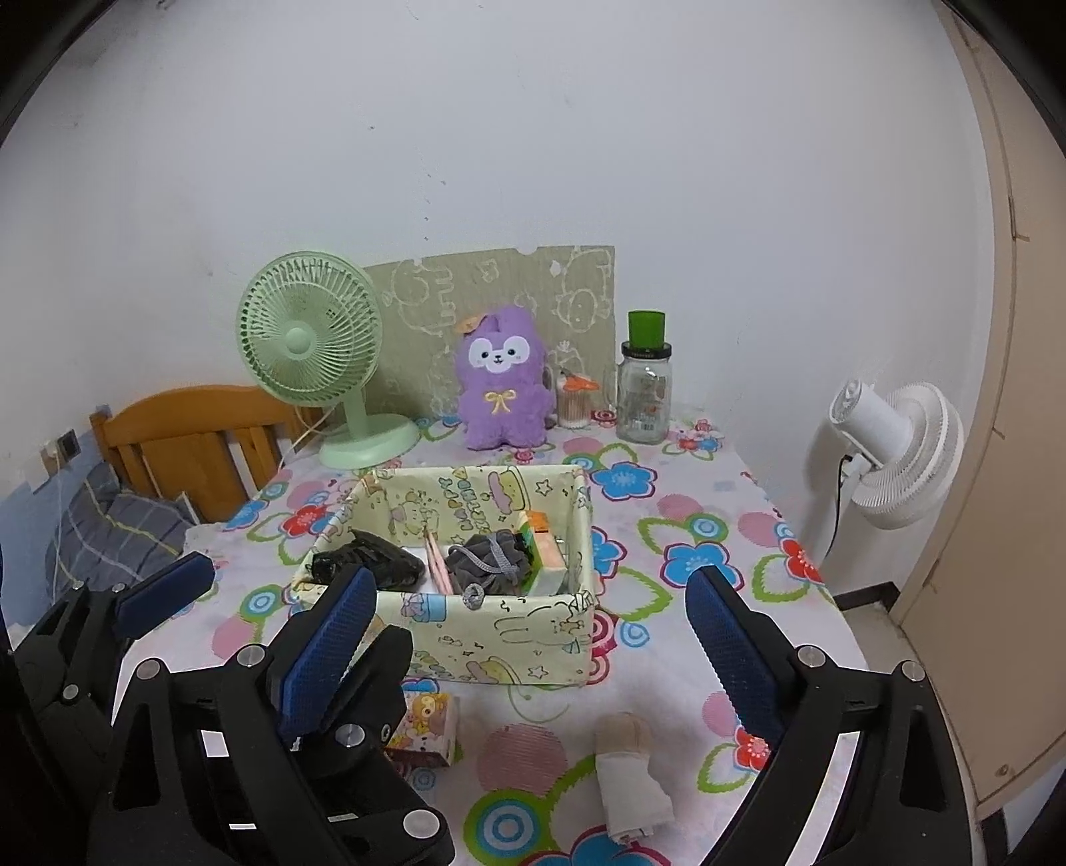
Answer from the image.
If I put my fingers on the right side of the white fan, from the camera's view, are they between the white fan and the green-lidded jar?
no
Suppose a detector swapped the horizontal pixel positions of the white fan and the purple plush, with x growing rightward. Would the x-value it gives the white fan be too small or too large?
too small
